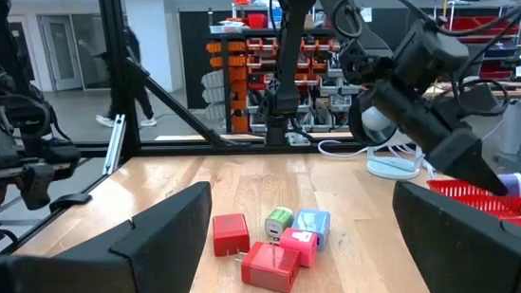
Q1. How far ahead along the tool axis is the blue block at (311, 220) from the TCP? Answer in cm.
A1. 24.8 cm

Q2. How far does the hand need to go straight ahead to be even with the red plug block at (231, 233)? Answer in cm.
A2. 22.0 cm

Q3. In the photo, does the blue block at (311, 220) appear to the left of the hand? True or false?
A3. false

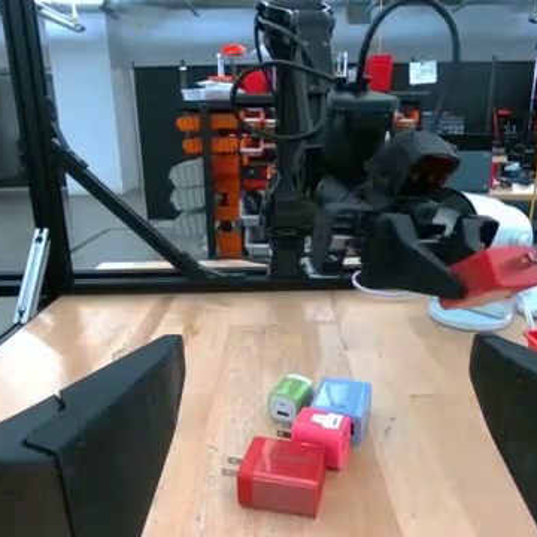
Q4. How far ahead along the tool axis is the red plug block at (501, 270) from the TCP? Answer in cm.
A4. 19.3 cm

Q5. How far does the hand need to go straight ahead to be even with the small red blocky plug adapter at (279, 475)? Answer in cm.
A5. 15.1 cm

Q6. In the photo, does the red plug block at (501, 270) appear to the left of the hand? True or false?
A6. false

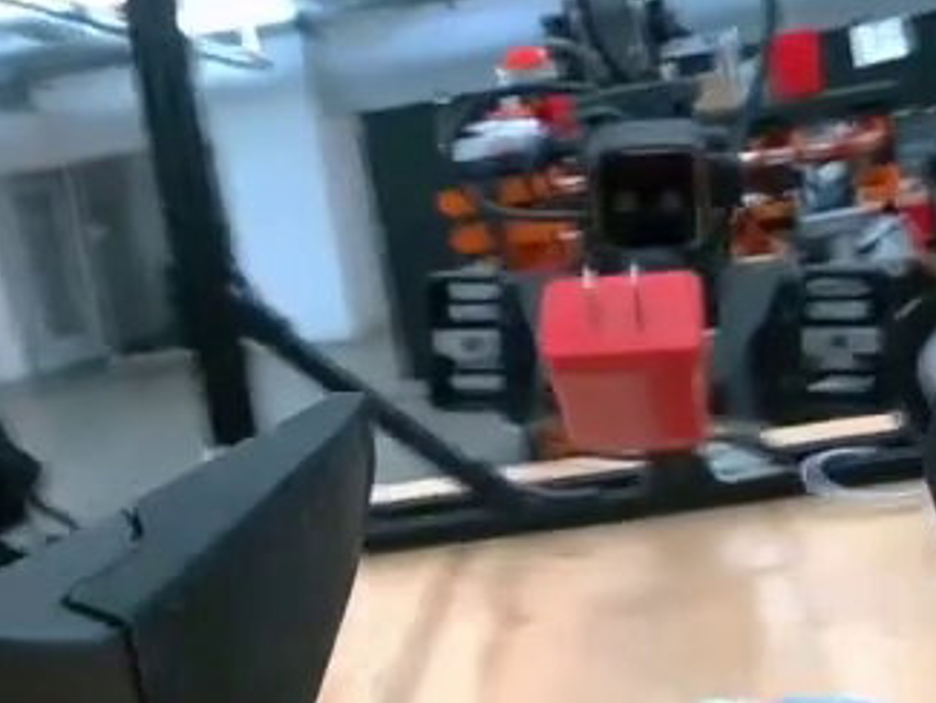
Q7. How far ahead along the tool axis is the red block at (620, 321) from the TCP? Answer in cm.
A7. 13.7 cm

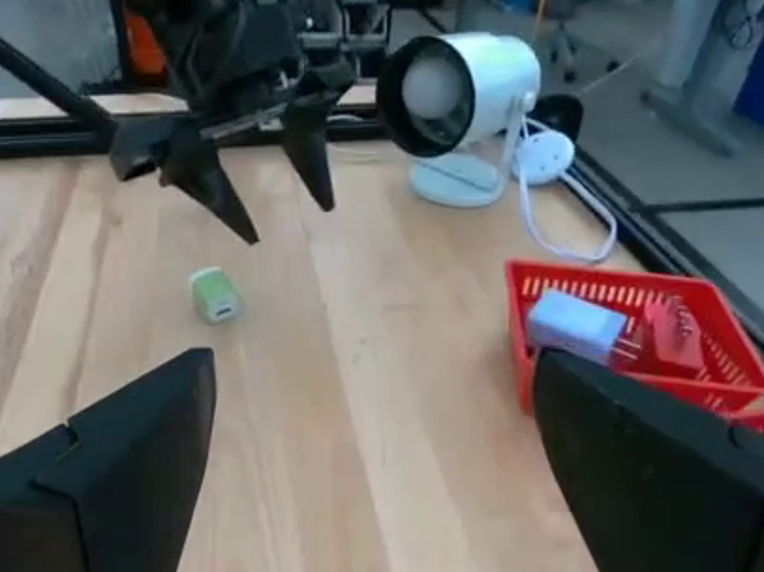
Q8. How far ahead along the tool axis is the red tray at (733, 383) from the TCP? Answer in cm.
A8. 23.7 cm

